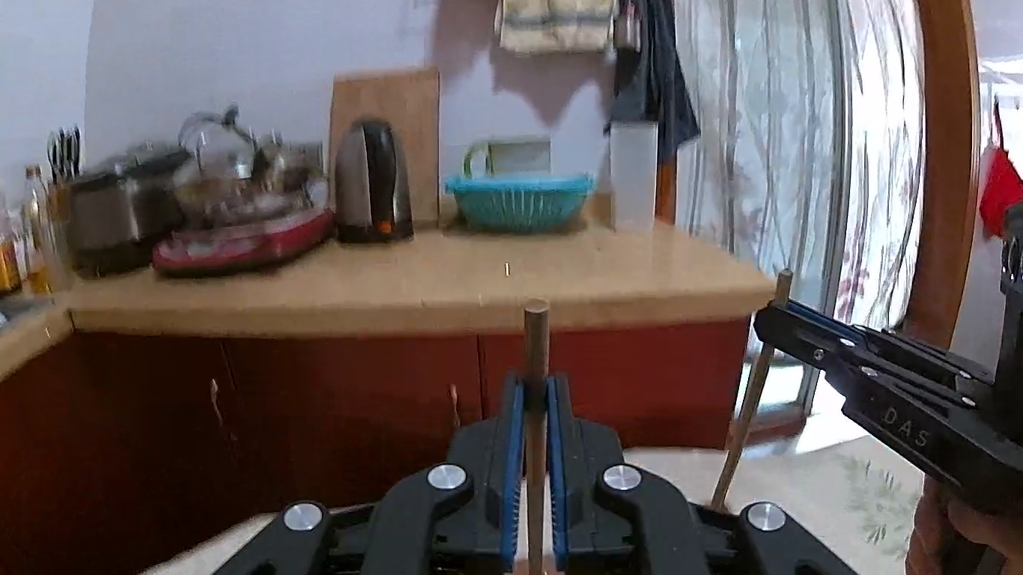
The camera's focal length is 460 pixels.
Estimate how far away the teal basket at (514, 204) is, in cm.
83.9
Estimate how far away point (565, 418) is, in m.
0.10
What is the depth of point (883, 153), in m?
1.34
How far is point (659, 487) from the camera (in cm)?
7.5
